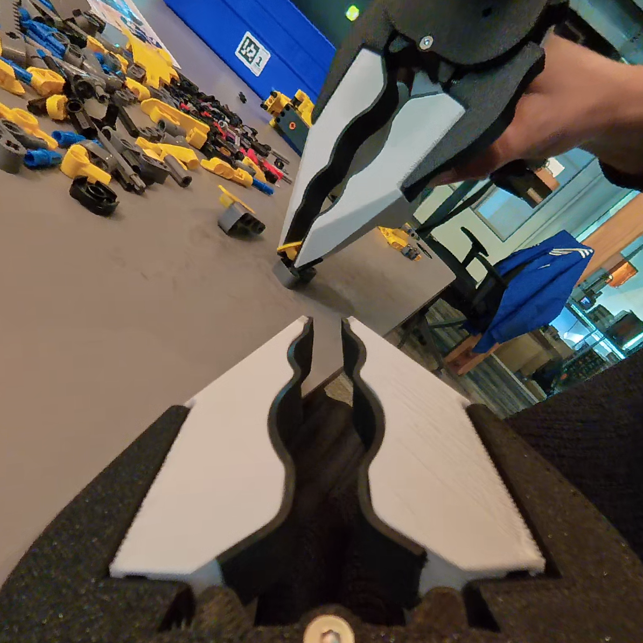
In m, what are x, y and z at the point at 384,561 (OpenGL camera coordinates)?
(0.011, -0.040, -0.068)

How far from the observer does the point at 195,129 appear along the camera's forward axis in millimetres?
287

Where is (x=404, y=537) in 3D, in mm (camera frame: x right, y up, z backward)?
(13, -34, -65)

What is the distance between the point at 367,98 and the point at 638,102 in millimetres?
146

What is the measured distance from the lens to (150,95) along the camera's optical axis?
29.1cm

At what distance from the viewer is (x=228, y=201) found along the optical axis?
22.8 cm

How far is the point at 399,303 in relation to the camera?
1.223 ft

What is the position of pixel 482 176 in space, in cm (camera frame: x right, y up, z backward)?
(8.9, 7.8, -24.6)

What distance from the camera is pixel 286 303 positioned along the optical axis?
0.223 m

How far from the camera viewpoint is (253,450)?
0.268 feet

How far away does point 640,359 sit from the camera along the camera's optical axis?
224mm

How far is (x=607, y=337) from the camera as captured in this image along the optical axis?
4.894 m

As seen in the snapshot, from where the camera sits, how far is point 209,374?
14.5 cm
